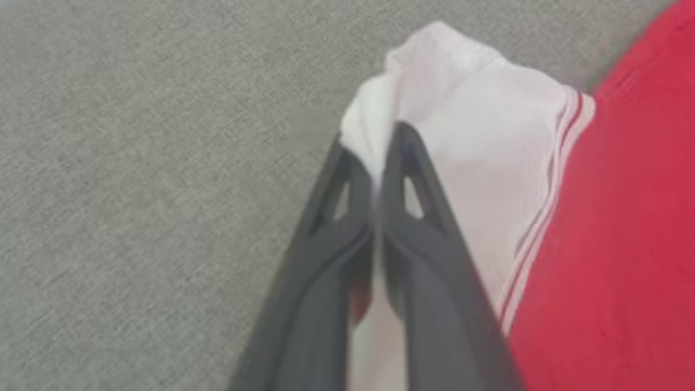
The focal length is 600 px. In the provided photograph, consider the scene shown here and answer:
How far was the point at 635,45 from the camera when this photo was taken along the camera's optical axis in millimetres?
267

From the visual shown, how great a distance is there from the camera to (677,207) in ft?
0.802

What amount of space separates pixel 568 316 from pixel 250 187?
5.46 inches

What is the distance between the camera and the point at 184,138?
267 millimetres

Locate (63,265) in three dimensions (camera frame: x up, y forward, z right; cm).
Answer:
(-2.7, 25.3, -11.2)

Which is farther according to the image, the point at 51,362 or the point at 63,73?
the point at 63,73

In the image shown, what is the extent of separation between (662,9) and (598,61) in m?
0.051

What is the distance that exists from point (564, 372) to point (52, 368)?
0.190 metres

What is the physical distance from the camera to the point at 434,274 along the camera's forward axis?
7.4 cm

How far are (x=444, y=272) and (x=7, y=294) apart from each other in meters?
0.230

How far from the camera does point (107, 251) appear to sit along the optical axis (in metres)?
0.253

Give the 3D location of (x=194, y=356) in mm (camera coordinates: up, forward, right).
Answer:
(-58, 237, -56)

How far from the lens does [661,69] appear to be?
0.263 metres

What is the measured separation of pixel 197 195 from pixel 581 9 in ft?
0.665

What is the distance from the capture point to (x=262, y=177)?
0.258 m

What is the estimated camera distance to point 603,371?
0.744 feet

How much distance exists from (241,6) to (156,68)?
51 mm

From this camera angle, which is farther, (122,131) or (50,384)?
(122,131)

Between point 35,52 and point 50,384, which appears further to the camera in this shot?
point 35,52

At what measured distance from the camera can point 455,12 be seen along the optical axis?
0.281 metres

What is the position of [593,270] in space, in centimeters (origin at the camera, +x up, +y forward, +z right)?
(-3.0, 23.8, 10.0)
